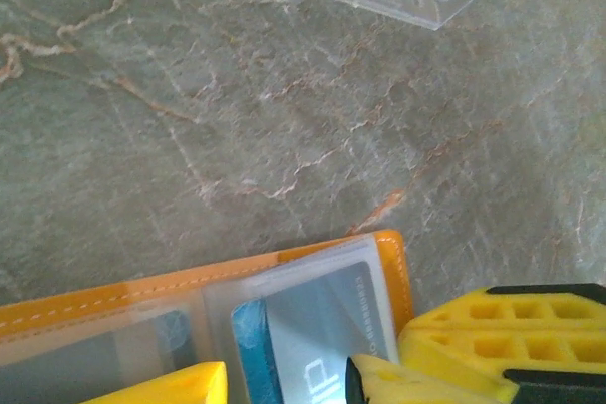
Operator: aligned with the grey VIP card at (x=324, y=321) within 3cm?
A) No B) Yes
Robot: B
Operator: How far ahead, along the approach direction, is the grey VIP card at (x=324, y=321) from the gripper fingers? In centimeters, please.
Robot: 2.1cm.
